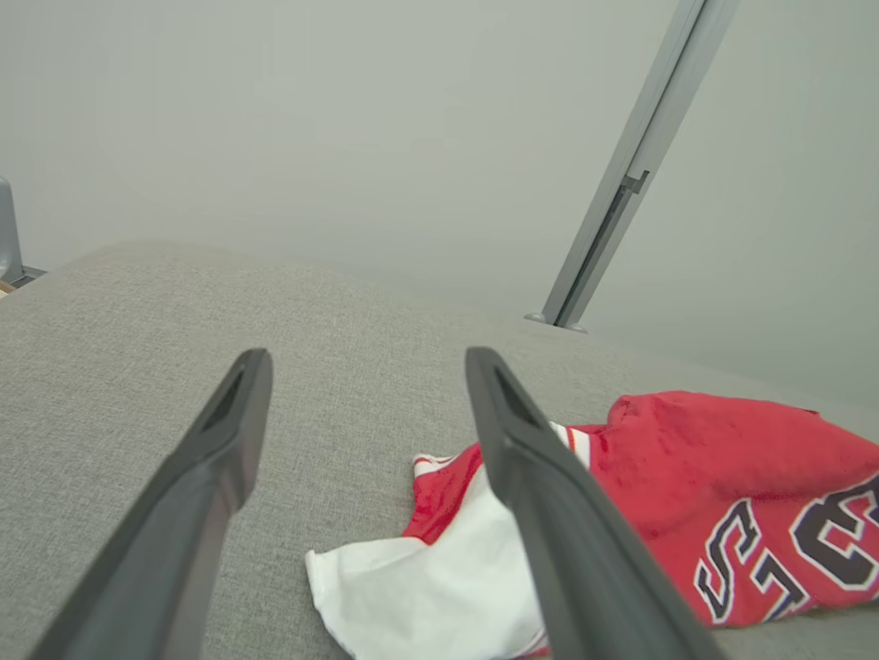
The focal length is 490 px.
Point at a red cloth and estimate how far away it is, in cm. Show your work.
Location: (792, 521)
Edges: (783, 616), (793, 408)
Apparent span = sqrt((793 - 783)^2 + (616 - 408)^2) = 208 px
Physical span ≈ 10.5 cm
Distance = focal length * physical span / apparent span = 490 * 10.5 / 208 = 24.7 cm
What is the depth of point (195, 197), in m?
0.797
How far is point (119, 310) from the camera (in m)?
0.350
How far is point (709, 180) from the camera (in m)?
0.692
